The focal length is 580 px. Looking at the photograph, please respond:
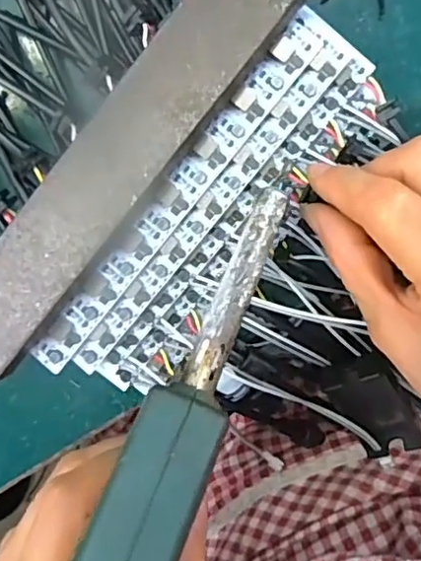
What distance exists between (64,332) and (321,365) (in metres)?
0.124

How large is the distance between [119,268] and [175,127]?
0.066 m

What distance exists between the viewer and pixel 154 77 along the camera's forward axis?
209 millimetres

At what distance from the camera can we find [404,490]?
0.311 metres

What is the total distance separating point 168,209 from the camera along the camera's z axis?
237 millimetres

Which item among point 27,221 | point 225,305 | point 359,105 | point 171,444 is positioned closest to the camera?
point 171,444

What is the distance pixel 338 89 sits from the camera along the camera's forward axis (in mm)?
238

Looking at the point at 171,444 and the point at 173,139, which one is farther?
the point at 173,139

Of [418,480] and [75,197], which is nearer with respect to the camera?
[75,197]

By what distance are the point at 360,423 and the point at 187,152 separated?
15.7cm

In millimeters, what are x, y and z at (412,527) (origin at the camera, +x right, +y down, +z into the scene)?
(93, 113, 281)

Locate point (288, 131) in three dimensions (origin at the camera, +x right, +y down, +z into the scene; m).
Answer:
(0.032, -0.062, 0.236)

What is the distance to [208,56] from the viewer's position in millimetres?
206

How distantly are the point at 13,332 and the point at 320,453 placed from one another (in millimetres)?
197

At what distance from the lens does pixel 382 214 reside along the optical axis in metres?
0.192

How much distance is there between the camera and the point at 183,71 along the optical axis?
207mm

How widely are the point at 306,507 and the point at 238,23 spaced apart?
0.250 meters

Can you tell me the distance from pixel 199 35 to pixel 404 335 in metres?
0.130

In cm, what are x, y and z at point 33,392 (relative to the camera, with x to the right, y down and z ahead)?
(-8.7, 5.4, 28.9)

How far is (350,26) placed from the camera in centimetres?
25.0

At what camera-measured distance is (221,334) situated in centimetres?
19.8

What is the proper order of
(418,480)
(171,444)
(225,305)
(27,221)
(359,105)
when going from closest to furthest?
(171,444)
(225,305)
(27,221)
(359,105)
(418,480)

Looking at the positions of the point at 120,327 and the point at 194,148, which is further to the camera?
the point at 120,327
